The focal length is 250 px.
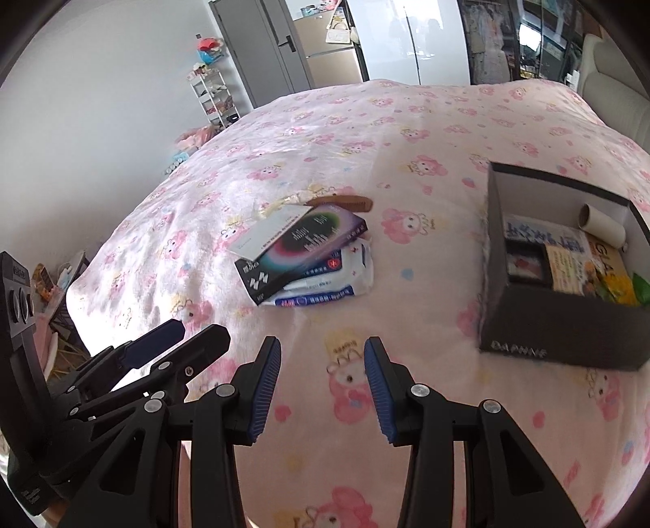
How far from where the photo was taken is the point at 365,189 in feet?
1.465

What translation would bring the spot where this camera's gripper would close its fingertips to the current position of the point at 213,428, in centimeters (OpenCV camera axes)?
(-3.1, 0.5, -7.4)

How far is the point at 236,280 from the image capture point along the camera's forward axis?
373 mm

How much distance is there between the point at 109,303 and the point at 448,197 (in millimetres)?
748

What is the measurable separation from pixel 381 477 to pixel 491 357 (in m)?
0.167

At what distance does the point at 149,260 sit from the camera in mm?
469

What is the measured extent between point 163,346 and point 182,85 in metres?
2.783

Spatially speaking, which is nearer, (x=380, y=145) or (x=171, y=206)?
(x=380, y=145)

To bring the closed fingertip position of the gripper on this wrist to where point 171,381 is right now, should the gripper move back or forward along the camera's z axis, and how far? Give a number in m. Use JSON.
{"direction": "back", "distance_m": 0.034}

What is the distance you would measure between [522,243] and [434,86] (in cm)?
104.9

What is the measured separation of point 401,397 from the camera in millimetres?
71

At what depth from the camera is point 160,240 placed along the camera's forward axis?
0.519 m

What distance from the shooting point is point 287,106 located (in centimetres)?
101.8

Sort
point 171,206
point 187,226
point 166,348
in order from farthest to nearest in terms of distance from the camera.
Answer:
point 171,206, point 187,226, point 166,348

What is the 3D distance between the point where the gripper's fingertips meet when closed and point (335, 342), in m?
0.147

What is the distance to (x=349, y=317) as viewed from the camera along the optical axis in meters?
0.289

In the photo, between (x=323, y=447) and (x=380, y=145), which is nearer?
(x=323, y=447)

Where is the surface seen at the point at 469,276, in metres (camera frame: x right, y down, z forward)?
(0.190, -0.002, 0.282)

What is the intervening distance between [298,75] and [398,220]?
2.657 metres

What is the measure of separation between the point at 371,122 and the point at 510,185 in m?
0.524

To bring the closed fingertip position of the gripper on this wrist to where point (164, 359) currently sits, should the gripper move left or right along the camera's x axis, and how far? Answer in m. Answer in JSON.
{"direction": "left", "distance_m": 0.079}

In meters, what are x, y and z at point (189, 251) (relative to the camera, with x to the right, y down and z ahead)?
(-0.258, -0.053, 0.442)

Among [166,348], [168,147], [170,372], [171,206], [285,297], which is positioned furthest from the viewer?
[168,147]

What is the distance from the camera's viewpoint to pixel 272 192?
495mm

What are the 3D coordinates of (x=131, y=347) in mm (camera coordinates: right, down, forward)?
(-133, 49, 134)

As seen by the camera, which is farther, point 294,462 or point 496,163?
point 496,163

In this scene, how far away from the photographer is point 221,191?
0.576 m
